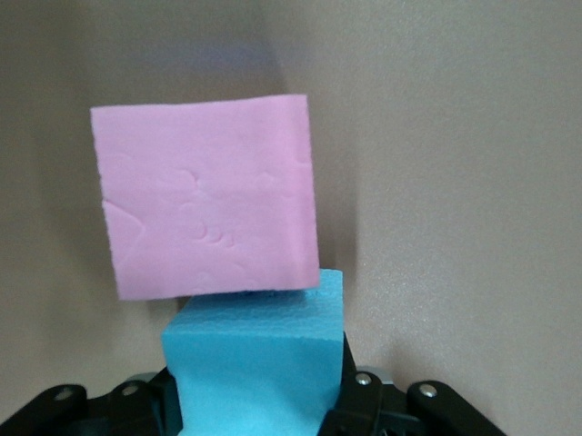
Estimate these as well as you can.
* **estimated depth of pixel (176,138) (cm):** 10
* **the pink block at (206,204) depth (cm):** 11
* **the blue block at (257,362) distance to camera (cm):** 11
